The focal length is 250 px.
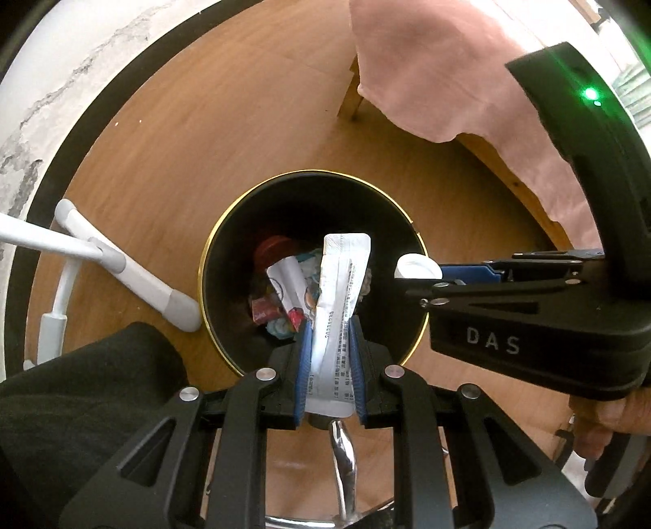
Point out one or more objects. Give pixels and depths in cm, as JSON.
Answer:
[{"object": "white sachet", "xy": [340, 285], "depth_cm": 14.2}, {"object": "wooden floor", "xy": [212, 122], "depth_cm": 46.4}]

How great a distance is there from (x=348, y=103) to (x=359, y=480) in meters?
0.93

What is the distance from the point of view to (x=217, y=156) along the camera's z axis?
1.518ft

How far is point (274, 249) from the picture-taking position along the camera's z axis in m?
0.41

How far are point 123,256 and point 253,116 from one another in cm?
41.3

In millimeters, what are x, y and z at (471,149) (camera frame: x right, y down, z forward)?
(299, -241, 412)

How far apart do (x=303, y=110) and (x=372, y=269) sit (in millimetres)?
418

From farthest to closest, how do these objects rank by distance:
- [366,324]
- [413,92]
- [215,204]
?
1. [215,204]
2. [366,324]
3. [413,92]

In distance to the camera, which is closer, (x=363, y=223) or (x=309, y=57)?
(x=363, y=223)

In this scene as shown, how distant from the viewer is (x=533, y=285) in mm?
69

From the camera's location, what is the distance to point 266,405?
0.07m

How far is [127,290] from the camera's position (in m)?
0.39

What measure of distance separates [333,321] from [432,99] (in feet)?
1.04

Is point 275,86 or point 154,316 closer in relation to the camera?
point 154,316

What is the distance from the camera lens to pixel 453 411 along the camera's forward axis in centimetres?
6.2

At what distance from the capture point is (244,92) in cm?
48.9

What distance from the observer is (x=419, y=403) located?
6.2 cm

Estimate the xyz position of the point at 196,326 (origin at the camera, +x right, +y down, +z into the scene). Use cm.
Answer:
(-23.9, 11.1, 41.0)
